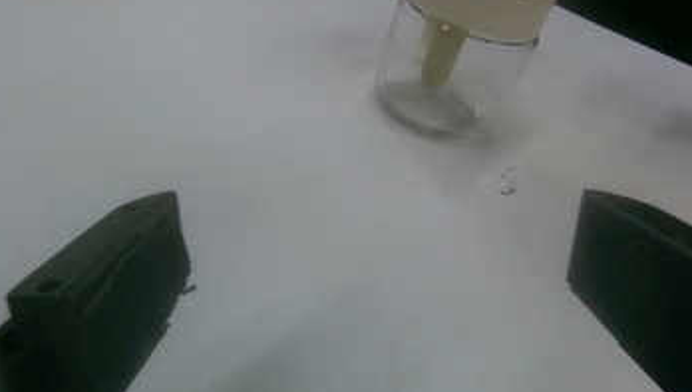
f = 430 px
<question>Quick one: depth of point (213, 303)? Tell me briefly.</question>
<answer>It's 15.4 centimeters away.</answer>
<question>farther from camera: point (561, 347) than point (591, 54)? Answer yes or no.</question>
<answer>No.</answer>
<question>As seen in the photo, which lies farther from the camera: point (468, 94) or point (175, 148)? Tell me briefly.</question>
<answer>Looks like point (468, 94).</answer>
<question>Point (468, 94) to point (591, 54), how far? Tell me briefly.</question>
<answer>About 30.5 centimeters, straight-line.</answer>
